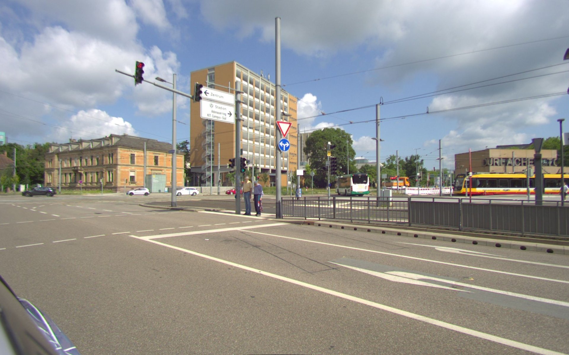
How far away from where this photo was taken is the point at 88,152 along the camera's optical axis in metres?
76.6

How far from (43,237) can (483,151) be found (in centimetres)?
6213

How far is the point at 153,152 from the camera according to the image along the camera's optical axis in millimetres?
76798

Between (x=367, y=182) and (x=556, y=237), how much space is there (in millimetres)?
33142

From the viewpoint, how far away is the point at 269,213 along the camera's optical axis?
17.8 meters

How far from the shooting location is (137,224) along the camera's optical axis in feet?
36.1

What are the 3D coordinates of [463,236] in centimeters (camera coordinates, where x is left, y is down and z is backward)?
(-514, 165, -830)

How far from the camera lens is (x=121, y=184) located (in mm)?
69842

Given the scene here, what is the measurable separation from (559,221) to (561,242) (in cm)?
51

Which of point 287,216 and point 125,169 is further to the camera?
point 125,169

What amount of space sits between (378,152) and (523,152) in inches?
1844

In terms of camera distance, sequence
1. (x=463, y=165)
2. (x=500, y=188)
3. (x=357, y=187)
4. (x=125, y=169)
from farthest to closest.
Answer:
1. (x=125, y=169)
2. (x=463, y=165)
3. (x=500, y=188)
4. (x=357, y=187)

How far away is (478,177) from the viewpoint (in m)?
44.2

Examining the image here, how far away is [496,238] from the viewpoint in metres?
7.96

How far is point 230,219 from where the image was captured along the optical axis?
43.7 feet

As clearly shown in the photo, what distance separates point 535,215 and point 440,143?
33652 mm

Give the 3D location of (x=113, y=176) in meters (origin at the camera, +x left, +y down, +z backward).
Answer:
(39.27, 0.01, -69.85)

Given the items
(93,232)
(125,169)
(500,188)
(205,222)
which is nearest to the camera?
(93,232)

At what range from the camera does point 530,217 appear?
7.58 m

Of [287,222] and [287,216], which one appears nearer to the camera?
[287,222]

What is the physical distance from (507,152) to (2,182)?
381ft

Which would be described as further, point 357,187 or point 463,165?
point 463,165

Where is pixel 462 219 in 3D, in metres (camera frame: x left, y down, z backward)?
(-5.32, 1.22, -8.62)
